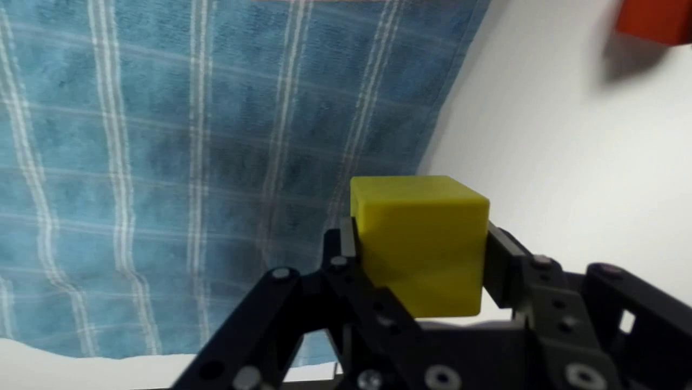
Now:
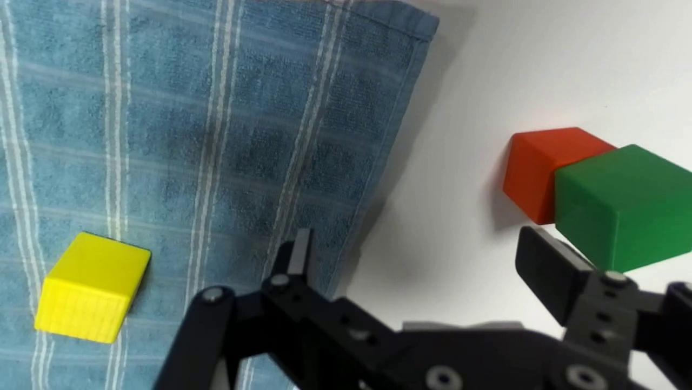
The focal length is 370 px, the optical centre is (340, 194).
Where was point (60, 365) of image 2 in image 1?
[139, 242]
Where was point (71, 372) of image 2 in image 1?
[150, 250]
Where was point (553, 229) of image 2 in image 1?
[664, 81]
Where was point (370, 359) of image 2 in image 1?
on the gripper
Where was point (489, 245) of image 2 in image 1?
[590, 101]
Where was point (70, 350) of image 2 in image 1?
[149, 225]
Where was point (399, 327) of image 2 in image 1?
hidden
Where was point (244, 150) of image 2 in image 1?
out of view
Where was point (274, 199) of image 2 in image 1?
[371, 34]
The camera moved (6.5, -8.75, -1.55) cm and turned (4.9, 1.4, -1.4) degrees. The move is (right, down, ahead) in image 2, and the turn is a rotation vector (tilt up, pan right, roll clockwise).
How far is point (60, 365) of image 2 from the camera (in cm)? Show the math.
Same point in image 1: (139, 242)
Lens distortion: small
Corrected for the turn = (139, 242) rotated by (-4.9, -1.4, 1.4) degrees = (123, 270)
Shift in y = 270 - 365 = -95 px
Pixels from centre = 270 - 194 = 76 px
Depth = (focal length * move down - pixels from centre * move ahead) / shift = (370 * (-8.75) - 76 * (-1.55)) / (-95) = (-3237.5 - (-117.8)) / (-95) = -3119.7 / (-95) = 32.8 cm
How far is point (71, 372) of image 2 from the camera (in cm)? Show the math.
Same point in image 1: (150, 250)
Lens distortion: small
Corrected for the turn = (150, 250) rotated by (-4.9, -1.4, 1.4) degrees = (133, 279)
Shift in y = 279 - 372 = -93 px
Pixels from centre = 279 - 194 = 85 px
Depth = (focal length * move down - pixels from centre * move ahead) / shift = (370 * (-8.75) - 85 * (-1.55)) / (-93) = (-3237.5 - (-131.75)) / (-93) = -3105.75 / (-93) = 33.4 cm
